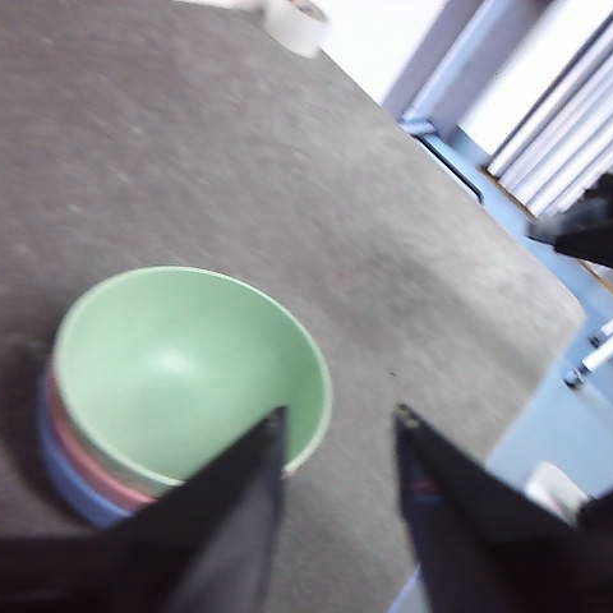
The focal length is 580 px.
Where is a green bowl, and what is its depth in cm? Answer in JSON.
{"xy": [174, 356], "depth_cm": 40.5}
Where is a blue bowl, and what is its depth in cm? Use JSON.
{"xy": [90, 503], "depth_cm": 29.9}
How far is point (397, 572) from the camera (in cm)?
7.3
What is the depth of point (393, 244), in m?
0.765
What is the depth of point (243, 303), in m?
0.394
